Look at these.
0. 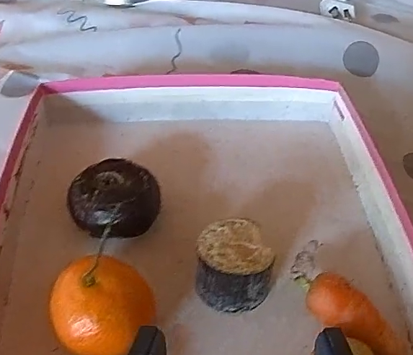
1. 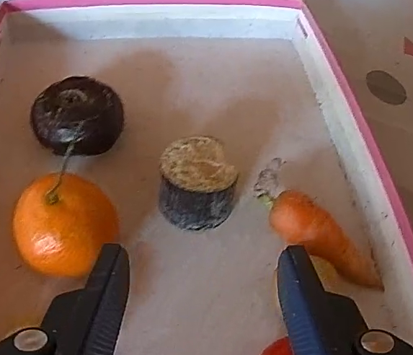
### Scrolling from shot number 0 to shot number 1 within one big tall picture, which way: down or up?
Down.

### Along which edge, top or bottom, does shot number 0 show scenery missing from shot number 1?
Top.

